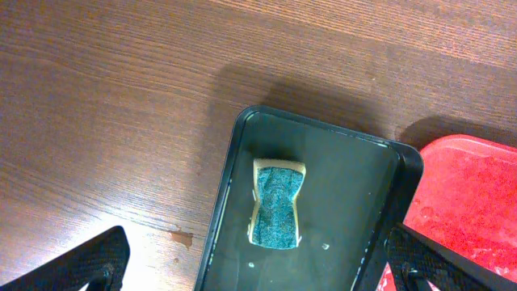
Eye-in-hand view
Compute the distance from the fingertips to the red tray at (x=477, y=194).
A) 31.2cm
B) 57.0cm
A
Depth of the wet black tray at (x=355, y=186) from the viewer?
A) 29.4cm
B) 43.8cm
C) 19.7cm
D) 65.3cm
A
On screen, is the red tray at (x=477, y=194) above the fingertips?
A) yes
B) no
A
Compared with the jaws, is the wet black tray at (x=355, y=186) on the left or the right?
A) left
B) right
B
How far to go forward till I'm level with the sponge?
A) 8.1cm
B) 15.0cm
B
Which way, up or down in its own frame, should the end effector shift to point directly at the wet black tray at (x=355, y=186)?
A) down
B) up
A
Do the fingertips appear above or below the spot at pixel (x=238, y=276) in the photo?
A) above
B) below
A
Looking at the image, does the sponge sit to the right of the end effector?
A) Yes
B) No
A
